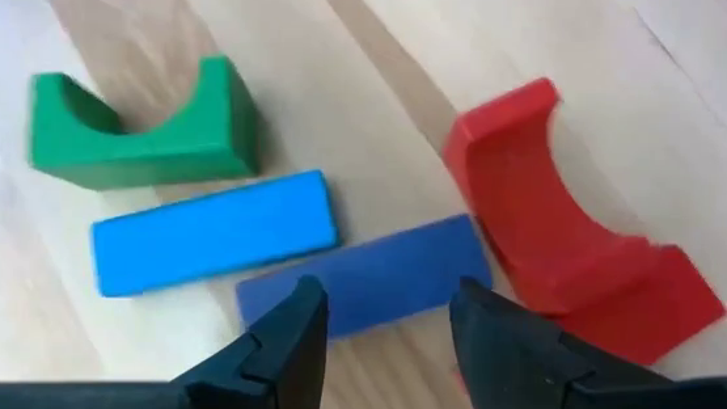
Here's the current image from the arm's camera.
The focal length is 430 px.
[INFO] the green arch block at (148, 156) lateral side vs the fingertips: left
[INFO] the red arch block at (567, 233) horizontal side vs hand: right
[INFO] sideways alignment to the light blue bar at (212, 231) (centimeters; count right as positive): -5
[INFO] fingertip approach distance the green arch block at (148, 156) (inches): 1
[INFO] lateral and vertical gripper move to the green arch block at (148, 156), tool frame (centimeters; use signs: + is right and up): (-7, 3)
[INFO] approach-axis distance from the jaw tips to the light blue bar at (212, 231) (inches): 1
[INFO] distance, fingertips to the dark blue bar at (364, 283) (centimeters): 2
